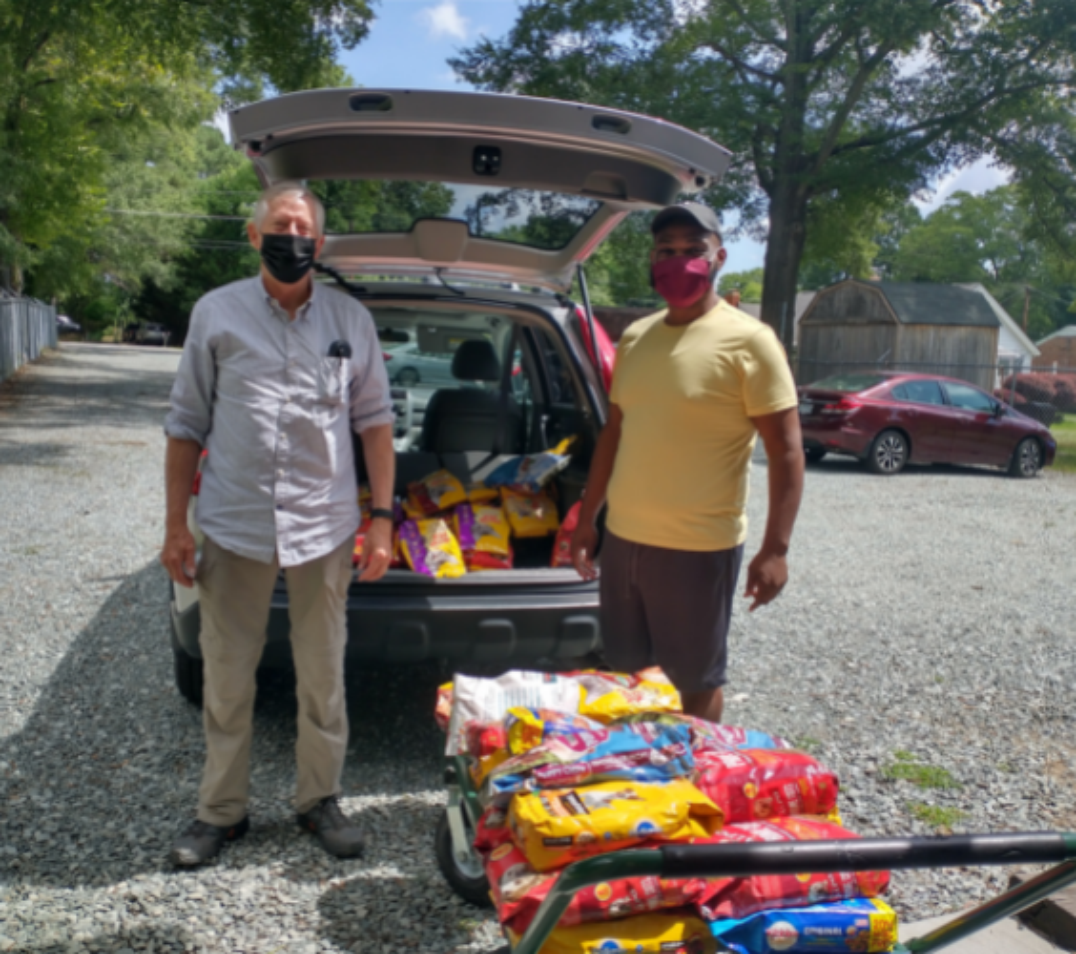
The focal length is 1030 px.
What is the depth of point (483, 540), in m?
4.164
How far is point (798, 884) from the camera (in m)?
1.943
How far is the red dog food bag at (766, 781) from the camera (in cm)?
224.8
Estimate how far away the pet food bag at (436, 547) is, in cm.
387.1
